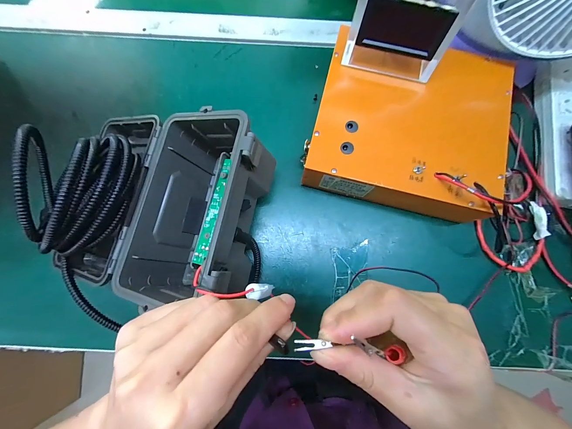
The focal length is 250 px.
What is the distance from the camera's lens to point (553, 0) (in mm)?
222

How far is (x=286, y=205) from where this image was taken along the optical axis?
1.012 ft

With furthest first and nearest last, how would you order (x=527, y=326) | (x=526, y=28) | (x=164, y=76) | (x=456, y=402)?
(x=164, y=76) > (x=527, y=326) > (x=526, y=28) > (x=456, y=402)

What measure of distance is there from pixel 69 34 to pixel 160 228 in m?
0.336

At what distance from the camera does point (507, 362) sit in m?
0.271

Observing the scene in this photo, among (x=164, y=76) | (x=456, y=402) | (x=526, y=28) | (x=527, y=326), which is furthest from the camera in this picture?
(x=164, y=76)

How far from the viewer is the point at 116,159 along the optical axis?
0.216 meters

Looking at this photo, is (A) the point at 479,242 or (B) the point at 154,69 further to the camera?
(B) the point at 154,69

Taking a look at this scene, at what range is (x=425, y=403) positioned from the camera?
0.121m

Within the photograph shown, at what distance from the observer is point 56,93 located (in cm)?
33.6

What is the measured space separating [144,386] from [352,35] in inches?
12.52

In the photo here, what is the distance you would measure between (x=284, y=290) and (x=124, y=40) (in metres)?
0.405

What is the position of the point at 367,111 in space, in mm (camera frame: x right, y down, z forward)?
(87, -111, 267)

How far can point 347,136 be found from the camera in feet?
0.855

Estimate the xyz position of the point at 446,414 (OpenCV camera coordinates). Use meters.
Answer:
(0.076, 0.095, 0.118)

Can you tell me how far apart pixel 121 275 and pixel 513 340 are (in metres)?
0.412

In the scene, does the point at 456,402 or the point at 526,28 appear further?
the point at 526,28

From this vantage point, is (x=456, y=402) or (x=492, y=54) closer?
(x=456, y=402)

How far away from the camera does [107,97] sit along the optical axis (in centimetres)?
33.7

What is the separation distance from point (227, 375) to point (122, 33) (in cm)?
45.6

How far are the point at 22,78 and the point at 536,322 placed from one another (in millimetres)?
708

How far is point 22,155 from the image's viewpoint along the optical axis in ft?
0.599

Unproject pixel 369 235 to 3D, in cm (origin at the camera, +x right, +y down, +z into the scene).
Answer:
(10.1, 2.5, 30.0)
